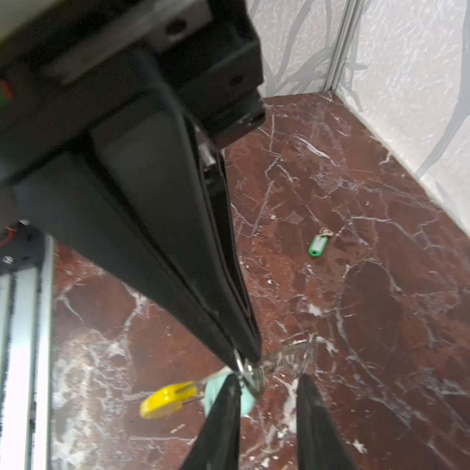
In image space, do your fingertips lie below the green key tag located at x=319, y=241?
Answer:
Yes.
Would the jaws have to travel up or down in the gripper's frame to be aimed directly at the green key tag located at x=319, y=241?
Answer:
For pointing at the green key tag located at x=319, y=241, the required vertical shift in gripper coordinates is down.
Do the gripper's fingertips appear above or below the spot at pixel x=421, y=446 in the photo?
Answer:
The gripper's fingertips appear above the spot at pixel x=421, y=446 in the photo.
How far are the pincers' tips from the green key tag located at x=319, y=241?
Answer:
About 0.394 metres from the green key tag located at x=319, y=241.
